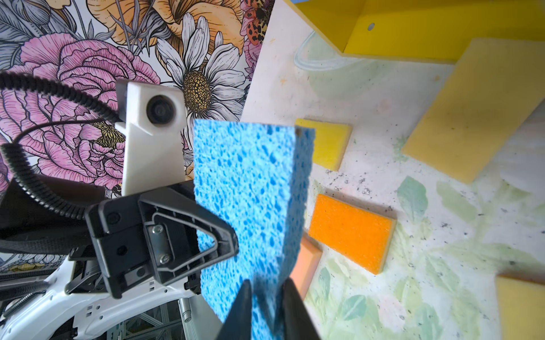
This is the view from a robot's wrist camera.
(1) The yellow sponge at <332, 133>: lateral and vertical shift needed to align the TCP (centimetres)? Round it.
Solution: right 11, up 1
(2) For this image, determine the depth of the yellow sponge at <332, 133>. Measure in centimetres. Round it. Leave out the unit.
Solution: 31
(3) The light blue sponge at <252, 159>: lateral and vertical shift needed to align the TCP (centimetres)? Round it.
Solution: left 1, up 6
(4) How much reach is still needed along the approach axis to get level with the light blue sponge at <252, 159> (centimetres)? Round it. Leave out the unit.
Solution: 2
